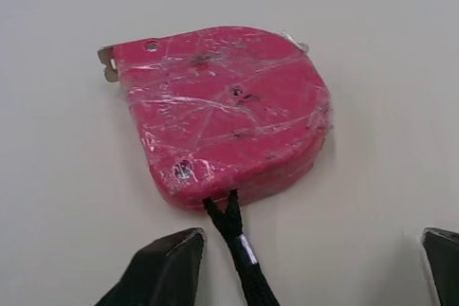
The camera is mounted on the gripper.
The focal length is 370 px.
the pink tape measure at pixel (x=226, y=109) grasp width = 5.5cm.
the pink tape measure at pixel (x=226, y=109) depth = 10.4cm.
